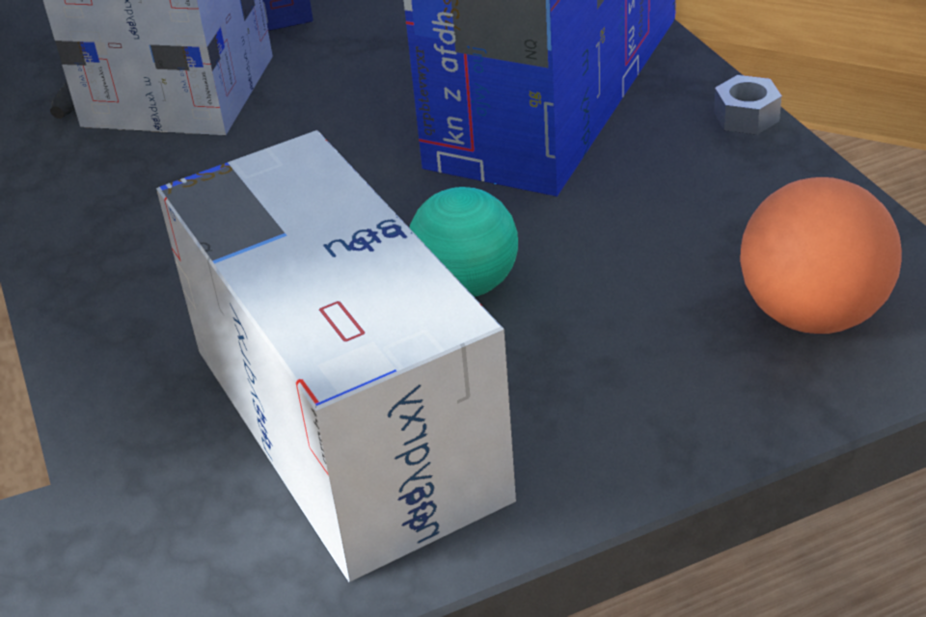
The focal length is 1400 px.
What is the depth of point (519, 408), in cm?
50.0
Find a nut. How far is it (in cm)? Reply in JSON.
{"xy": [747, 104], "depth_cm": 61.4}
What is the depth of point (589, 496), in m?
0.466
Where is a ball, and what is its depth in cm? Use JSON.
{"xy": [469, 236], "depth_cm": 51.9}
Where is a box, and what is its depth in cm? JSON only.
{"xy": [344, 350], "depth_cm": 41.2}
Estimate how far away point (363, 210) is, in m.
0.465
